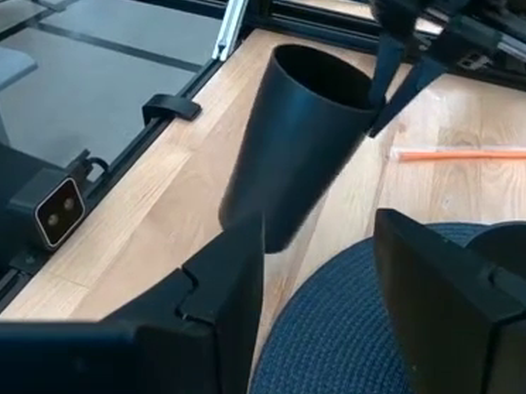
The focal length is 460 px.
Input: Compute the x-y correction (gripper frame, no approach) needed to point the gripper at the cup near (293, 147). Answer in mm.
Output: 1mm to the right, 38mm down
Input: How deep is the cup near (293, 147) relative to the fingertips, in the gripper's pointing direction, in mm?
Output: about 155mm
